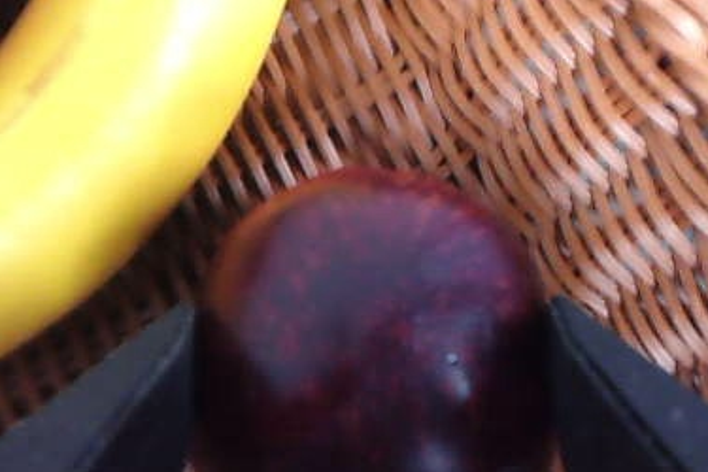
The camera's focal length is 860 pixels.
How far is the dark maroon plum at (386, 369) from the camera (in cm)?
11.6
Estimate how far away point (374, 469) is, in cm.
10.6
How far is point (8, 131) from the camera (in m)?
0.140
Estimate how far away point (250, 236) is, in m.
0.126
